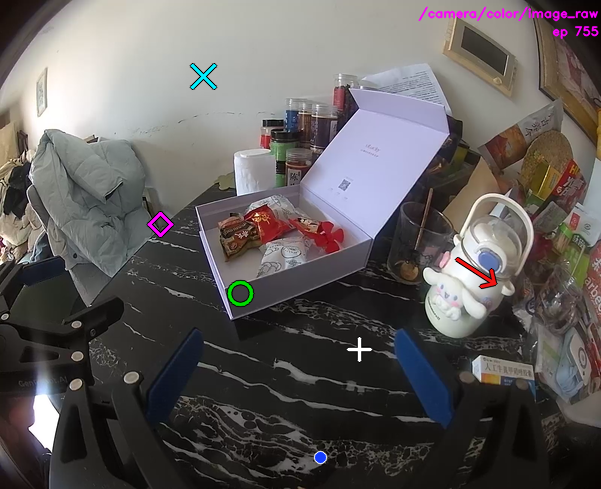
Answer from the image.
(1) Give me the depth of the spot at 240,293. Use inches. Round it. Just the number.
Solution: 10
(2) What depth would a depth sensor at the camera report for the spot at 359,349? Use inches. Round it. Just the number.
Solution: 10
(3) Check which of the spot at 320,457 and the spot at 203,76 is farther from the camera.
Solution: spot at 203,76
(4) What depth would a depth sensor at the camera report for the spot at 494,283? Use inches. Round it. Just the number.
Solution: 7
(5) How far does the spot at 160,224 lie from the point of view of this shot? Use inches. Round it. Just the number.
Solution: 38
